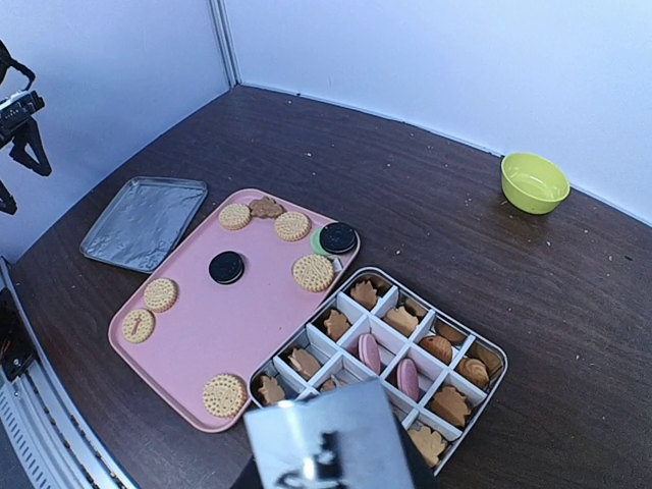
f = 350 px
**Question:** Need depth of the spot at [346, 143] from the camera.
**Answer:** 599 mm

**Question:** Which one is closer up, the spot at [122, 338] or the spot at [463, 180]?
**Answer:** the spot at [122, 338]

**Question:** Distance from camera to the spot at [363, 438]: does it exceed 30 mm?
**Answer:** yep

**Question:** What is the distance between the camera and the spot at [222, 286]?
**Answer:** 418 mm

